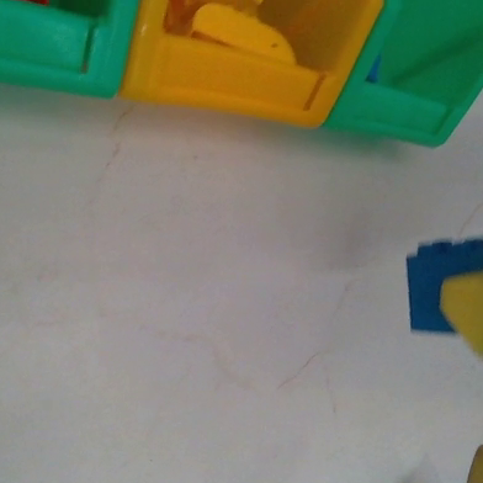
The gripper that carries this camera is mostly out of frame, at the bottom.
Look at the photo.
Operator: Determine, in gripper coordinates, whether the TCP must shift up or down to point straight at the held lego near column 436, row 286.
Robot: down
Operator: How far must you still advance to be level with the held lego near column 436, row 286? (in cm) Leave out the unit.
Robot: 13.6
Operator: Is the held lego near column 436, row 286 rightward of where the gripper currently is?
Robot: Yes.
